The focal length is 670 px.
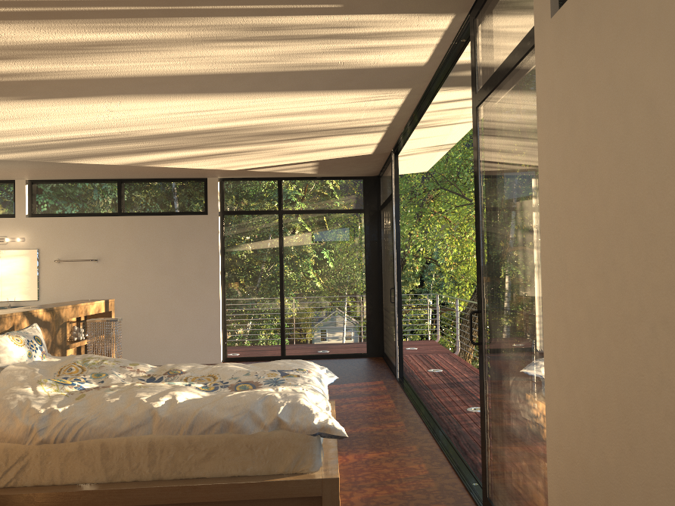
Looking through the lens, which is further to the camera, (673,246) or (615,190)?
(615,190)

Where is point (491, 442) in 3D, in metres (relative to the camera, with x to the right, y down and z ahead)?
(0.71, 0.88, 3.05)

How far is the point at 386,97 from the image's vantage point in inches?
189

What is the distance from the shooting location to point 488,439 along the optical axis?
311cm

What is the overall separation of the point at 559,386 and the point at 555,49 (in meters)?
1.04

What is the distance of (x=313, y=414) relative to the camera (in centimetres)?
319

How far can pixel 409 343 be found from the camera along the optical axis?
34.6 feet

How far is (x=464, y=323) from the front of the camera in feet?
39.7

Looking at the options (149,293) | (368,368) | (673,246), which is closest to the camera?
(673,246)

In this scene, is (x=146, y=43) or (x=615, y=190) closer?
(x=615, y=190)

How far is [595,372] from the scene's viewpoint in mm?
1747

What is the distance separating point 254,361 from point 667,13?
8.17m

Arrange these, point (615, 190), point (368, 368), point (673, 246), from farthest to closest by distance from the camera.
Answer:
point (368, 368) → point (615, 190) → point (673, 246)

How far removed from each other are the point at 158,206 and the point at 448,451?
6043 mm

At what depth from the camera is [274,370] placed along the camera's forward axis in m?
4.08

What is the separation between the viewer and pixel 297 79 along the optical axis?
3.98m

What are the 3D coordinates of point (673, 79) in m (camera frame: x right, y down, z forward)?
(0.68, -0.35, 1.31)

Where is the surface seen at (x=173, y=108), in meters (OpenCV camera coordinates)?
(-1.00, -0.89, 4.19)

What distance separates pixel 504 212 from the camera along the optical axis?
275cm

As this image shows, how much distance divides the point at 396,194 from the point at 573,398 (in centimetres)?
558

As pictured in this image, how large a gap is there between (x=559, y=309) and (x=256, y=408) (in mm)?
1696

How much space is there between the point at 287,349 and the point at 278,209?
1.91 metres
